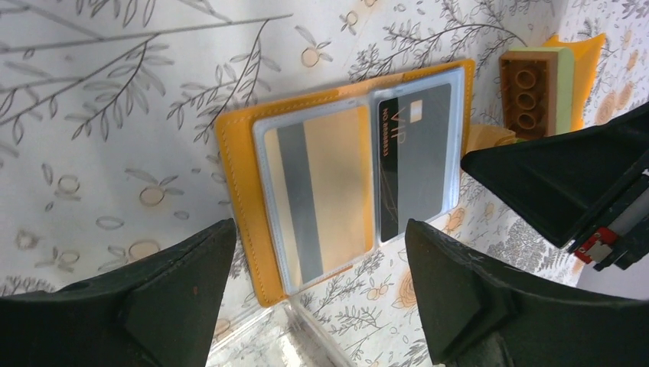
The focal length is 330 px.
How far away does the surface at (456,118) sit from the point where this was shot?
20.7 cm
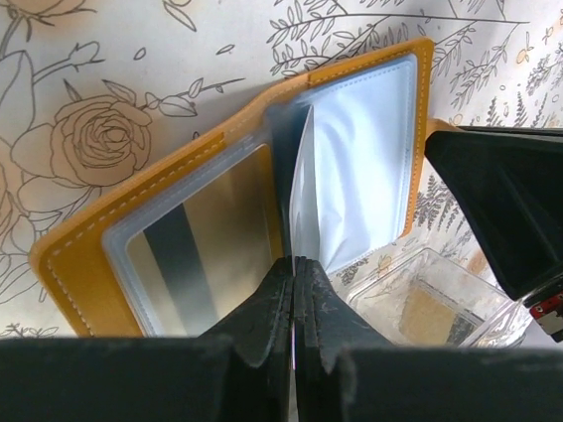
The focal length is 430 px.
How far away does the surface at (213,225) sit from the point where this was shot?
13.9 cm
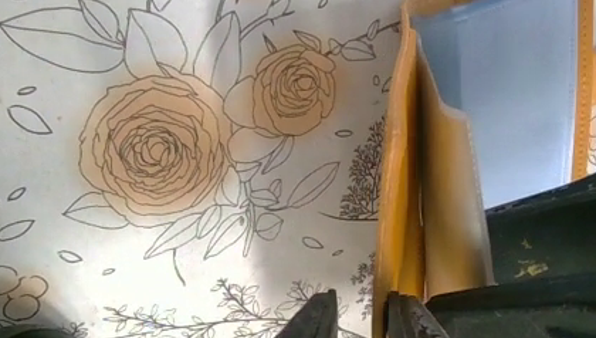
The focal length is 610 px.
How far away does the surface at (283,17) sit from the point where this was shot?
17.0 cm
